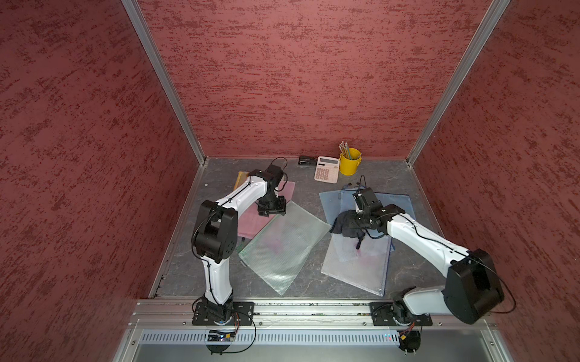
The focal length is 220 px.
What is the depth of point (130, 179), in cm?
73.6
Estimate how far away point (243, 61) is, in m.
0.856
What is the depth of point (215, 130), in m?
1.119
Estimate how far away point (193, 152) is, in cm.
118.6
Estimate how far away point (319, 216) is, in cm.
100.5
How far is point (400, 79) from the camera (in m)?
0.911
